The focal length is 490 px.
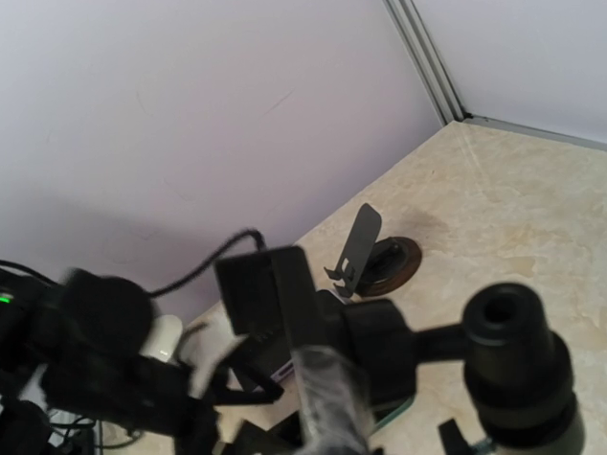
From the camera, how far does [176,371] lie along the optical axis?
360mm

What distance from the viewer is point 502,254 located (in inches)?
19.12

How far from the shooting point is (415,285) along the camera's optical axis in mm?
520

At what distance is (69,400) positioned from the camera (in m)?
0.31

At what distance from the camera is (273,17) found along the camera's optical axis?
2.197 feet

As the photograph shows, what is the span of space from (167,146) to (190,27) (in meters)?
0.17

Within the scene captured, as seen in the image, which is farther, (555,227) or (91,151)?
(91,151)

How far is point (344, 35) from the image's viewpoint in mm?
718

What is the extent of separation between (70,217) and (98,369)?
42.8cm

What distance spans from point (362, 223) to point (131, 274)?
363mm

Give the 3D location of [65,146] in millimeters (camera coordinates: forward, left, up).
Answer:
(617, 322, 110)

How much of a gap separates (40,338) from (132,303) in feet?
0.21

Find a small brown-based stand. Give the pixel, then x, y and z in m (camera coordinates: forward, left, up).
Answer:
(385, 256), at (0.567, -0.096, -0.034)

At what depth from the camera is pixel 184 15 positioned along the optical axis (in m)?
0.62

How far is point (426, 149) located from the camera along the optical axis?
74.5 centimetres

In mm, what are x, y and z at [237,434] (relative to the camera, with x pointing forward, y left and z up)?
(331, 47, -147)

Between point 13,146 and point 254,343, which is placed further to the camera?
point 13,146
